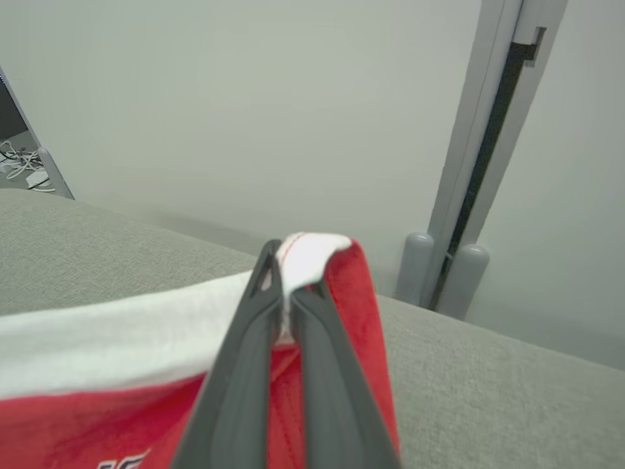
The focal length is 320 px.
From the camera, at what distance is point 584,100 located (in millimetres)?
318

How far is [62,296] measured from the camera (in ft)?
0.775

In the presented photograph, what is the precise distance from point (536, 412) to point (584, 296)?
0.341 meters

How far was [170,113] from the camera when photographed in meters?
0.537

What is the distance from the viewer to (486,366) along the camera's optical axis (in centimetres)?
21.0

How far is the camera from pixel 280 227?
0.587 m

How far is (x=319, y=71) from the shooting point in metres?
0.402

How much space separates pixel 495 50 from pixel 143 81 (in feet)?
1.707

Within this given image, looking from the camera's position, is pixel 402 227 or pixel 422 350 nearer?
pixel 422 350

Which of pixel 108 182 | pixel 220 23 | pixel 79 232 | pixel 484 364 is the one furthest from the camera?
pixel 108 182

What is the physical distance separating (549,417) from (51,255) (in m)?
0.400

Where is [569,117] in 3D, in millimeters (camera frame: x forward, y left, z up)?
(332, -262, 119)

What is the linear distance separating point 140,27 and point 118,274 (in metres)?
0.418

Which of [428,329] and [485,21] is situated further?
[485,21]

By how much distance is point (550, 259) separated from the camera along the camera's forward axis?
42.5 centimetres

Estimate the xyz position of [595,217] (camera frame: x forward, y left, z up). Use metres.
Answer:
(0.375, -0.323, 0.020)

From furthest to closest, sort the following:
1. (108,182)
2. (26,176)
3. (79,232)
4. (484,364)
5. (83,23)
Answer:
1. (26,176)
2. (108,182)
3. (83,23)
4. (79,232)
5. (484,364)

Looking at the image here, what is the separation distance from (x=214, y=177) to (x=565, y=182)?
516mm

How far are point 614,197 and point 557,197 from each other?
0.170 feet

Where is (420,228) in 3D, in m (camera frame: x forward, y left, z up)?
(0.477, -0.158, 0.010)

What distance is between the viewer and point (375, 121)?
412mm

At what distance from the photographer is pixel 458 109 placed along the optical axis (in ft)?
1.214
